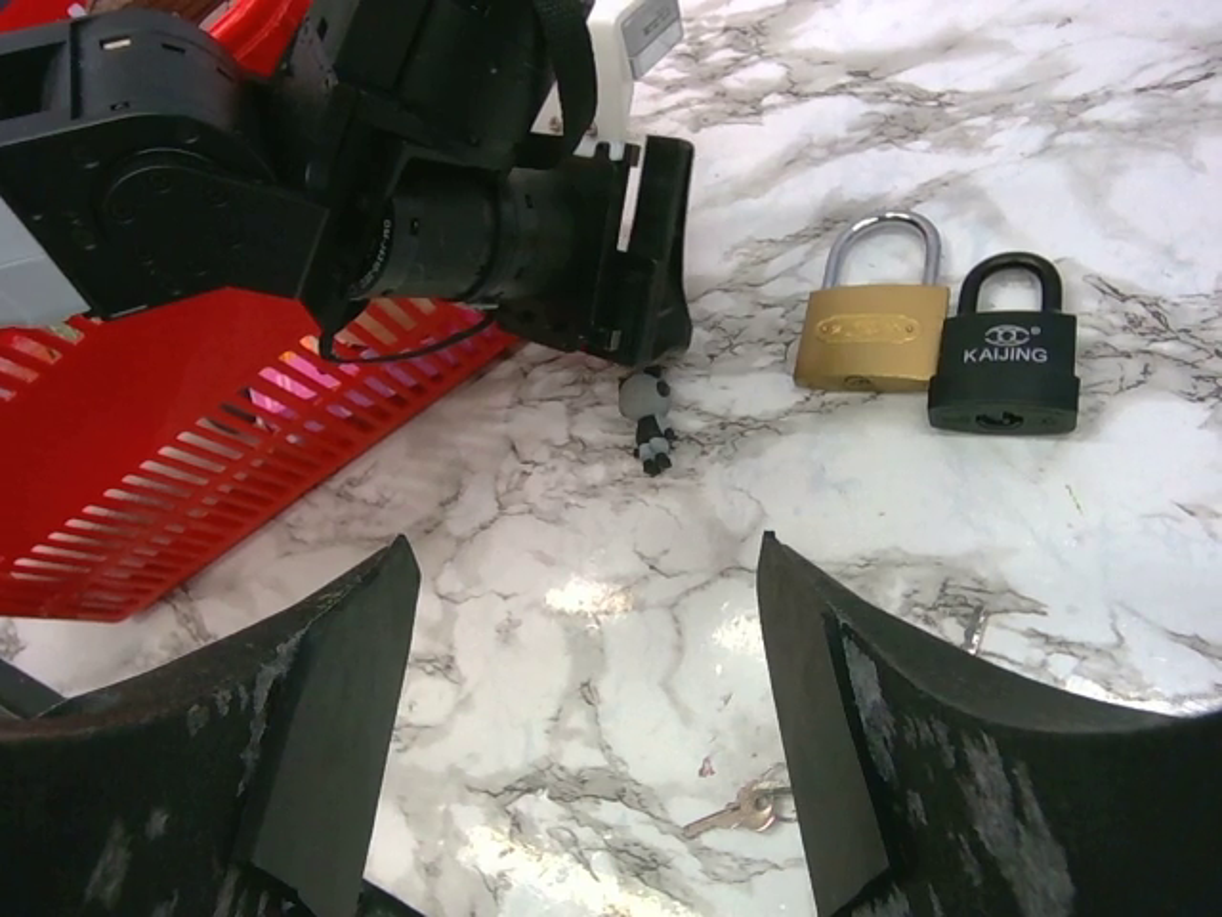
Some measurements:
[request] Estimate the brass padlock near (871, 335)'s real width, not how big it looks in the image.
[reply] 6.2 cm.
